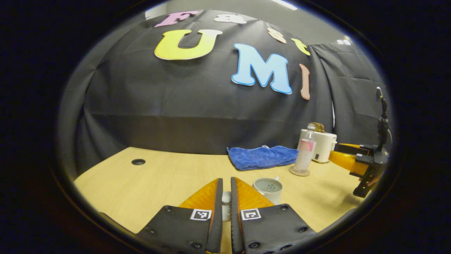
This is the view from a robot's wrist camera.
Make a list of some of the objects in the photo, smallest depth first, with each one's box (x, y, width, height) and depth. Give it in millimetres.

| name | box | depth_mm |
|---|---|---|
| white mug | [253, 177, 30, 28] | 192 |
| clear plastic bottle | [289, 124, 27, 52] | 325 |
| blue towel | [227, 146, 71, 24] | 474 |
| blue letter M | [231, 43, 61, 51] | 490 |

